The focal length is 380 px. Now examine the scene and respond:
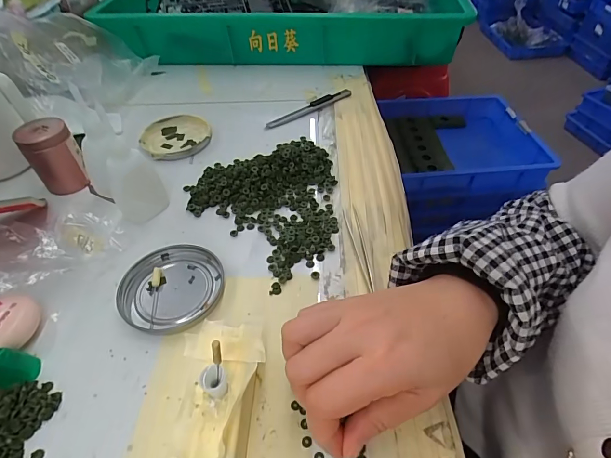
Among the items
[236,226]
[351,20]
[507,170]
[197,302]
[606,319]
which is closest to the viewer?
[606,319]

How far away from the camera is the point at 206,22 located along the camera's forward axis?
53.3 centimetres

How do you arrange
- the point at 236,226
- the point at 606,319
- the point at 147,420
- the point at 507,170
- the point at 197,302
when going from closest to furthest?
the point at 606,319
the point at 147,420
the point at 197,302
the point at 236,226
the point at 507,170

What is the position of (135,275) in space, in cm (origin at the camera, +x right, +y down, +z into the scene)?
(-13.8, 3.8, 31.5)

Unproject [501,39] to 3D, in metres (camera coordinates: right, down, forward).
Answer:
(1.230, -1.185, 2.296)

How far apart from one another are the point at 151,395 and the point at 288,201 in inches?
7.82

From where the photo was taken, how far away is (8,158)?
1.297 feet

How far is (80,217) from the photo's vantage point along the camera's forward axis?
0.35 m

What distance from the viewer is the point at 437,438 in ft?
0.75

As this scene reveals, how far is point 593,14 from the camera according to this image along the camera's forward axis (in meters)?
2.02

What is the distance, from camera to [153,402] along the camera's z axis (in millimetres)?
252

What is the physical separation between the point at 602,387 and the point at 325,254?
0.659 feet

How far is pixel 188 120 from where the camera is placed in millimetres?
470

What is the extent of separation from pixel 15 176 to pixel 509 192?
0.97 metres

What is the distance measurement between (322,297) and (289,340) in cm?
8.4

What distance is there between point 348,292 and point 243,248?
10.1 centimetres

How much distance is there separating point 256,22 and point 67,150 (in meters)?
0.31

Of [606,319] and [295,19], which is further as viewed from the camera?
[295,19]

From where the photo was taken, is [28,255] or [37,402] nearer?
[37,402]

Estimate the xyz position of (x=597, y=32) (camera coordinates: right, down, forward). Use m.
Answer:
(1.620, -1.089, 2.014)

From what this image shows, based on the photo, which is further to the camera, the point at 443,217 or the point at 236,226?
the point at 443,217

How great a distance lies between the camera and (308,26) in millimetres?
515

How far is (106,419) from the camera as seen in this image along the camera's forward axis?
0.810 feet
